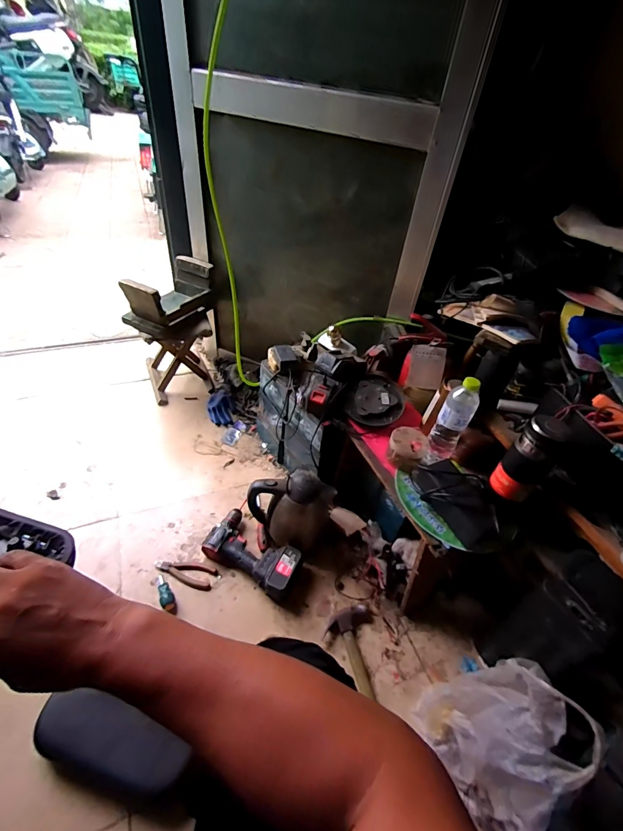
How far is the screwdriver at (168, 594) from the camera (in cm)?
88.4
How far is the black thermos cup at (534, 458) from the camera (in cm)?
71.9
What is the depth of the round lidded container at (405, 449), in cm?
86.2
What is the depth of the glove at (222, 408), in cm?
134.9
